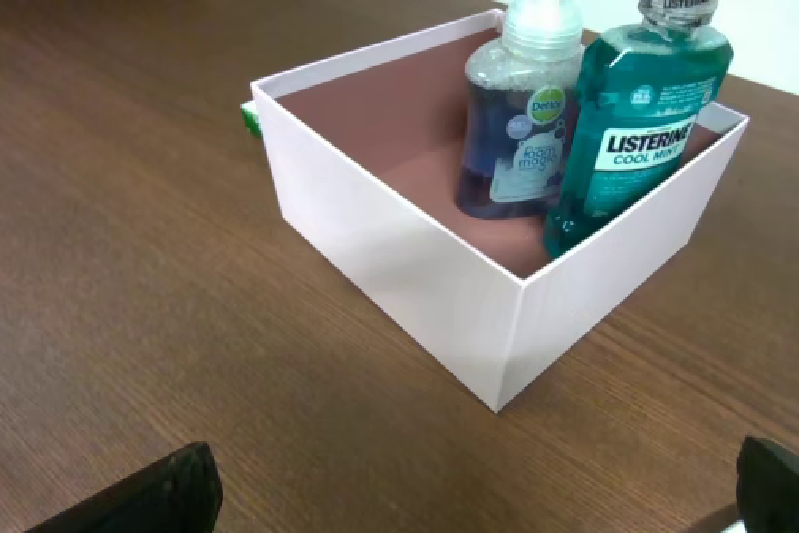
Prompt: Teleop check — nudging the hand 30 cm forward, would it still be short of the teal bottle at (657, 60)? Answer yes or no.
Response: no

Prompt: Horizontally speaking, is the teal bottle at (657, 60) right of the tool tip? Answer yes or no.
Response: yes

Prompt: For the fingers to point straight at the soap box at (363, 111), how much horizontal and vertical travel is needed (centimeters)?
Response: 6.8 cm left and 3.5 cm up in the tool frame.

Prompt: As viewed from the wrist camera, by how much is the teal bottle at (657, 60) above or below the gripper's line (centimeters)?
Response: Estimate: 6.7 cm up.

